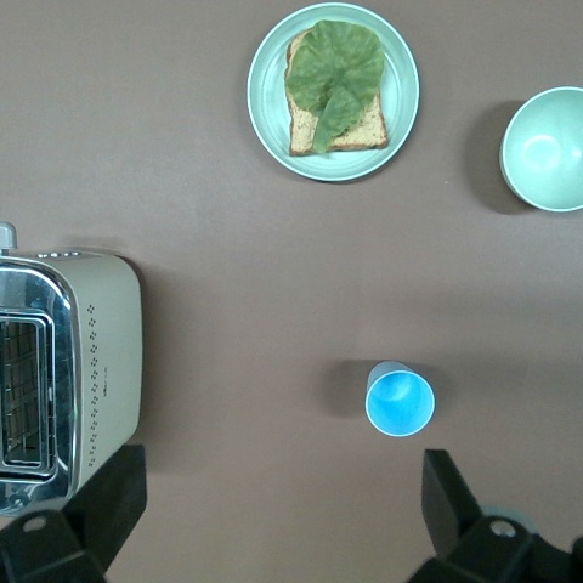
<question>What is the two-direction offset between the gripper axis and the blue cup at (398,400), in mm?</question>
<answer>115 millimeters to the right / 104 millimeters down</answer>
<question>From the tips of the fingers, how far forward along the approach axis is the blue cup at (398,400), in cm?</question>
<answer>41.8 centimeters</answer>
